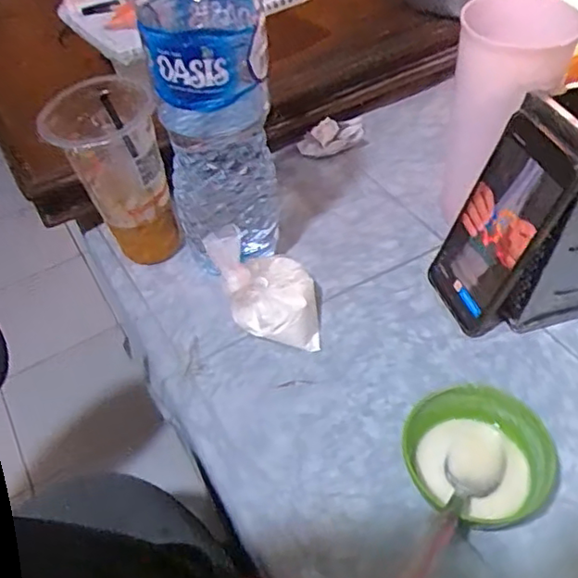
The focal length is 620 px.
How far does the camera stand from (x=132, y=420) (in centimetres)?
140.4

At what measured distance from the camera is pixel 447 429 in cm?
43.8

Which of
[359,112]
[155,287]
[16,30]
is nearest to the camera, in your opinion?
[155,287]

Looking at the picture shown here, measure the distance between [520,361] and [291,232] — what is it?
0.245 metres

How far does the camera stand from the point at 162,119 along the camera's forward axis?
489 millimetres

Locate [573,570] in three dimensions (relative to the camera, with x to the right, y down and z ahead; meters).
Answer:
(0.177, 0.175, 0.383)

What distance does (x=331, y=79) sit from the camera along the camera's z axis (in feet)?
2.220

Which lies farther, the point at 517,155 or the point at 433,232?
the point at 433,232

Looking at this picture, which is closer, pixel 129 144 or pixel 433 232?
pixel 129 144

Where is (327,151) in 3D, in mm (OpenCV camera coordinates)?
(42, -150, 674)

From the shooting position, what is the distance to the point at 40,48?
914 millimetres

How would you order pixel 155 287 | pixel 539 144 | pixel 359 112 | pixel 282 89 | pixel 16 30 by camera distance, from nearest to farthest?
1. pixel 539 144
2. pixel 155 287
3. pixel 282 89
4. pixel 359 112
5. pixel 16 30

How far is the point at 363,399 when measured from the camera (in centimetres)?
47.7

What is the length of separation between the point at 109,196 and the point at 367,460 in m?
0.301

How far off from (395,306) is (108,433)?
3.482 feet

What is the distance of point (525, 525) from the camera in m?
0.406

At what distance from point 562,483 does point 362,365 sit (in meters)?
0.166

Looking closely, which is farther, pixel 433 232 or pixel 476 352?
pixel 433 232

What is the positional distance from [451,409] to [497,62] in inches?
10.26

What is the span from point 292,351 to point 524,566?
0.226m

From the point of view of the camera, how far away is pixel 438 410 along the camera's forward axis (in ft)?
1.397

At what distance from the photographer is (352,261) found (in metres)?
0.576

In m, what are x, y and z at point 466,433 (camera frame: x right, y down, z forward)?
(0.125, 0.102, 0.435)
